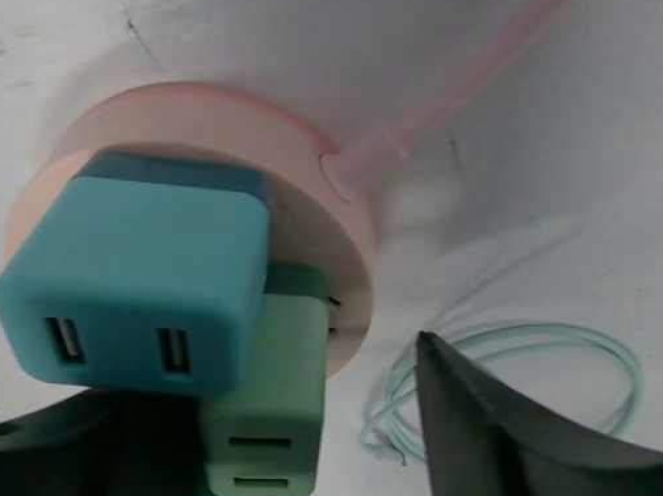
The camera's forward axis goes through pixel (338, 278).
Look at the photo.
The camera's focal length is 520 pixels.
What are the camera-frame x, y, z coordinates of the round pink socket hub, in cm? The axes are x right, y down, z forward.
(-3.2, -3.4, 11.0)
